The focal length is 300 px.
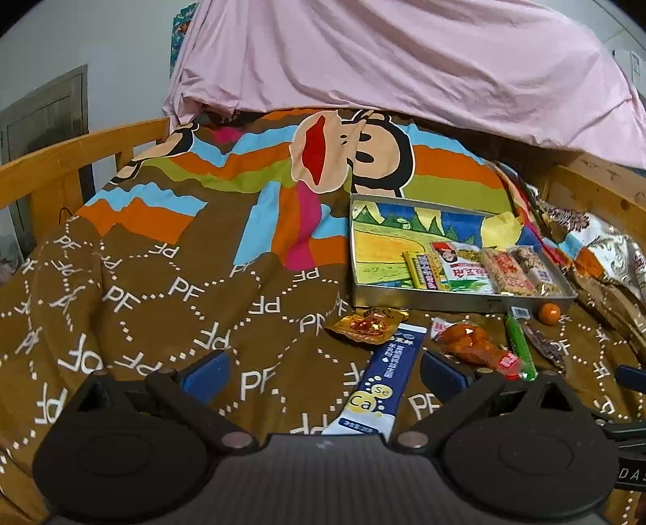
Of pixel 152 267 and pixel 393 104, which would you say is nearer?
pixel 152 267

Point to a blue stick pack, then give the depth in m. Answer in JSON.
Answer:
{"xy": [379, 383], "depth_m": 0.221}

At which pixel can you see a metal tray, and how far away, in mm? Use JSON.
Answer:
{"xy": [420, 301], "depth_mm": 333}

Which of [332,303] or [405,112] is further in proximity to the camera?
[405,112]

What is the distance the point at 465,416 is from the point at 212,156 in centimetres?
68.7

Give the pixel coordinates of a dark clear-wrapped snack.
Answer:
(545,343)

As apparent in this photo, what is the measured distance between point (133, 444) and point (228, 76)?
2.871ft

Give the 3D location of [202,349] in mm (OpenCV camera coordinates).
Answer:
(-96, 54, 215)

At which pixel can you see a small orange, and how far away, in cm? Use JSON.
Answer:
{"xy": [548, 313], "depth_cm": 30.9}

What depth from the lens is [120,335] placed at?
0.182m

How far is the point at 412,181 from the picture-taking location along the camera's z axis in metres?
0.562

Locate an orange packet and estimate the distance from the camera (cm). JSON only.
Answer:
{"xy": [470, 343], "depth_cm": 27.1}

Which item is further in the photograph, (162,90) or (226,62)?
(162,90)

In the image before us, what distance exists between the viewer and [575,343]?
27.3cm

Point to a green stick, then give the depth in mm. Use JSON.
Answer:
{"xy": [521, 347], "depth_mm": 273}

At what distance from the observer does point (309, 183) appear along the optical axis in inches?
18.36

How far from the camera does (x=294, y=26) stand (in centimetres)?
63.1

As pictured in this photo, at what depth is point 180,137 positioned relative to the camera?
0.580 meters

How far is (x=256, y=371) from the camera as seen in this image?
21.4cm

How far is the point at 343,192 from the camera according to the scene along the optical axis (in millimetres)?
494

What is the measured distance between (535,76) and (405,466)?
2.892 feet

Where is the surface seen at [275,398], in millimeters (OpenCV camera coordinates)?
(-34, 80, 190)

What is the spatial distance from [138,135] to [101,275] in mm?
478
